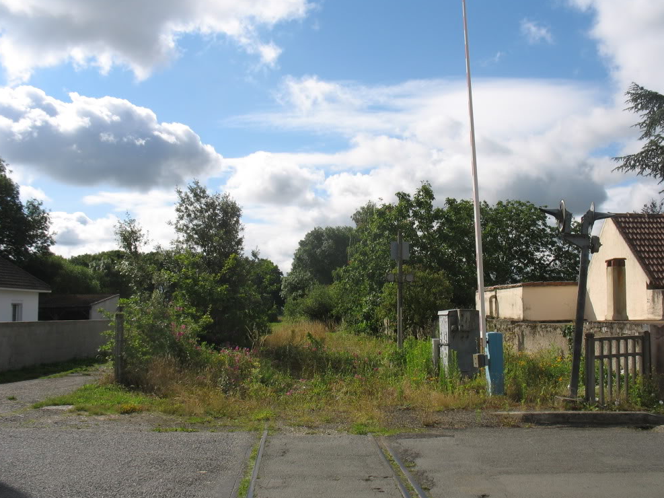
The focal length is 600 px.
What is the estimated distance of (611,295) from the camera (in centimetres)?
1860

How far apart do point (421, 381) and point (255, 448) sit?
5.01 meters

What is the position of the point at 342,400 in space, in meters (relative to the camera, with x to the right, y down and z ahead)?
(0.19, 2.61, 10.39)

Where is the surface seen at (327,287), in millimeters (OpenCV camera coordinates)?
(-282, 2676, 42499)

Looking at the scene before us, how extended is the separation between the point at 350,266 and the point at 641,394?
21.5 meters

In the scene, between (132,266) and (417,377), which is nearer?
(417,377)

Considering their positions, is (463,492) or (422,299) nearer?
(463,492)

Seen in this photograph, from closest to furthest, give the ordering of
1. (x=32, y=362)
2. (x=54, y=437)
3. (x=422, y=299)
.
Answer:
(x=54, y=437)
(x=32, y=362)
(x=422, y=299)

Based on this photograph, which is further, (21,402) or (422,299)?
(422,299)

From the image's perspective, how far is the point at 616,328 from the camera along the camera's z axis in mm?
13171

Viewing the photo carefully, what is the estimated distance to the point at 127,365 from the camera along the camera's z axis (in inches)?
478

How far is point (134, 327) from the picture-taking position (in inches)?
494

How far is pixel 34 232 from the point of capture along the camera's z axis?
40.0 m

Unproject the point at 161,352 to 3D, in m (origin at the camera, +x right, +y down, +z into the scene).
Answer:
(-3.50, 2.14, 12.43)

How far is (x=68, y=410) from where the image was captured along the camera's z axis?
970 centimetres

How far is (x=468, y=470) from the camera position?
6399 millimetres

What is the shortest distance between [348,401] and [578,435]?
3759 mm

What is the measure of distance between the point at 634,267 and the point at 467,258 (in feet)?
39.8

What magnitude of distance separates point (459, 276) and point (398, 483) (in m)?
23.5

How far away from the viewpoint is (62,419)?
9.10 metres

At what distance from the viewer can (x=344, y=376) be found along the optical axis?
1275 cm

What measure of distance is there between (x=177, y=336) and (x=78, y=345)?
10.7 metres

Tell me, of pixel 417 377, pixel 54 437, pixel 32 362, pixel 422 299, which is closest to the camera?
pixel 54 437
